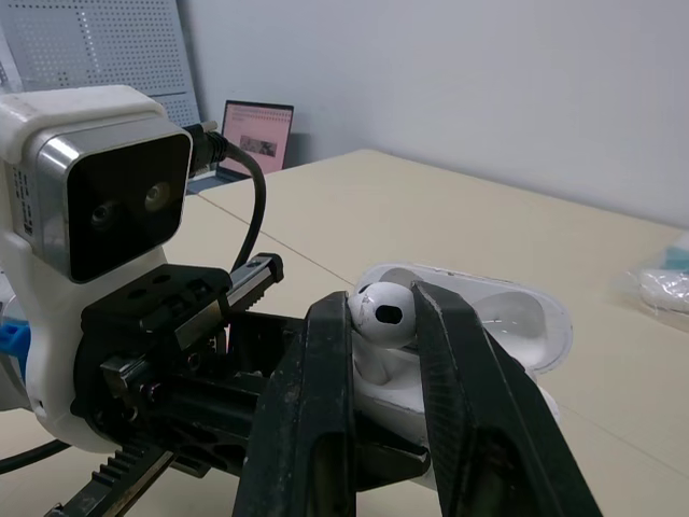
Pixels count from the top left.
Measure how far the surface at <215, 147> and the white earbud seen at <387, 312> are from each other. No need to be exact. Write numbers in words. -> Ninety-six millimetres
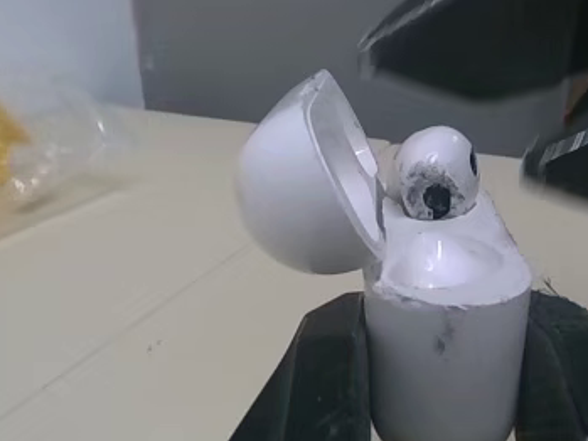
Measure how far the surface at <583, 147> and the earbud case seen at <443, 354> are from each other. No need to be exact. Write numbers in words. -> Thirty-seven millimetres
